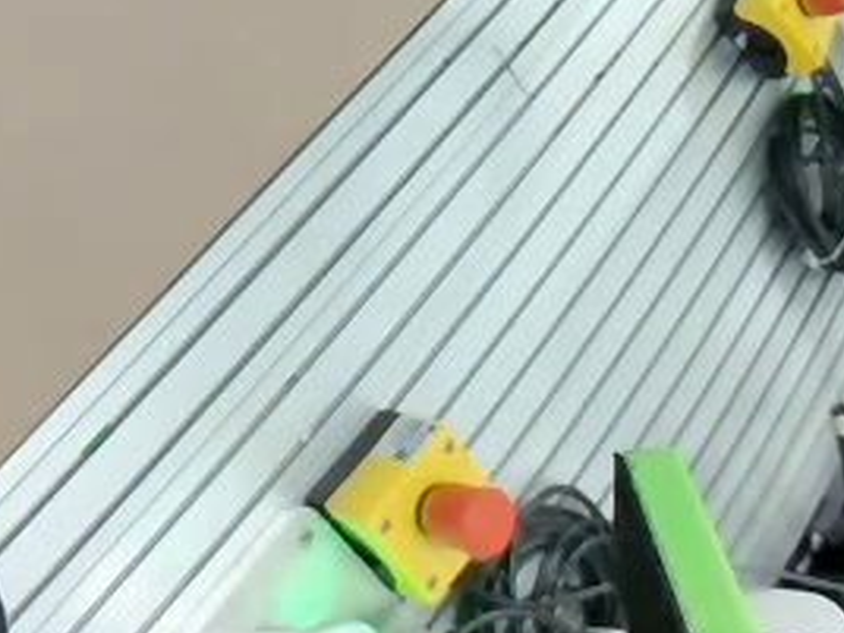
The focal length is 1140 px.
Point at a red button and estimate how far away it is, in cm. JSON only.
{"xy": [473, 521], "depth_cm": 55.8}
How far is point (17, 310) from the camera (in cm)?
39.9
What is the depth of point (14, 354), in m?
0.398
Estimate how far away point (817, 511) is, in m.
0.897
